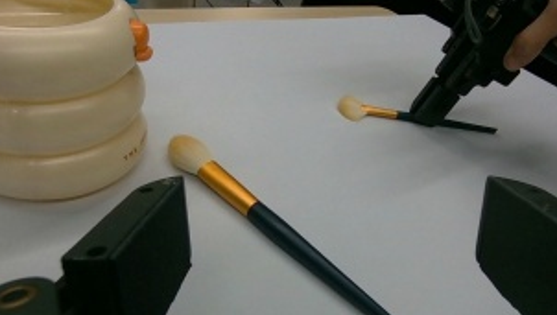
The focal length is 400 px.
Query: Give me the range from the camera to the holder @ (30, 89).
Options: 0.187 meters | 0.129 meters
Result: 0.187 meters
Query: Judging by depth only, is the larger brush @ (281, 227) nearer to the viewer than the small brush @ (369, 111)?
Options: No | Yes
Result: Yes
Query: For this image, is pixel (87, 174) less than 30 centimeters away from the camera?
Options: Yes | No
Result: Yes
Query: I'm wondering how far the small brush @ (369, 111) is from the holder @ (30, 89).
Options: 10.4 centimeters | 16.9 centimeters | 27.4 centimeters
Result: 27.4 centimeters
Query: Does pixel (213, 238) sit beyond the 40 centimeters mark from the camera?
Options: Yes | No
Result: No
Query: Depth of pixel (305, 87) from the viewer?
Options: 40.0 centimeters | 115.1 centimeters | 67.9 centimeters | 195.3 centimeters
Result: 40.0 centimeters
